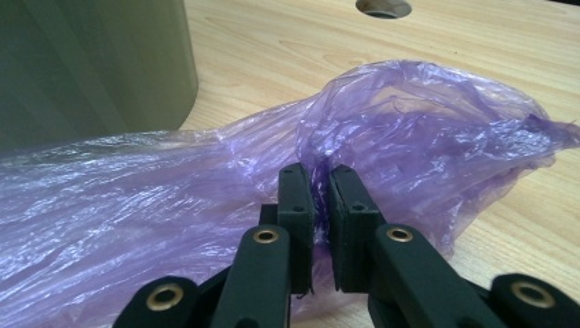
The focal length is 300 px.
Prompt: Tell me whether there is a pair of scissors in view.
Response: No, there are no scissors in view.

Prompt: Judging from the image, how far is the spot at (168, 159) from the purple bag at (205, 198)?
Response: About 3.7 cm.

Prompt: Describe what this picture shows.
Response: A black two-fingered gripper pinches a crinkled, translucent purple plastic bag over a light wood-grain surface, with a dark greenish-grey object at the upper left.

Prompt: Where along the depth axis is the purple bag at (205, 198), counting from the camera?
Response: About 12.7 cm.

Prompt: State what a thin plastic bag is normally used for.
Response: Holding rubbish or carrying things

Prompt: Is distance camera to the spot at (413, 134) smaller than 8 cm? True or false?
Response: False.

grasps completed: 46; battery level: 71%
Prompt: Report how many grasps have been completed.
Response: 46 grasps

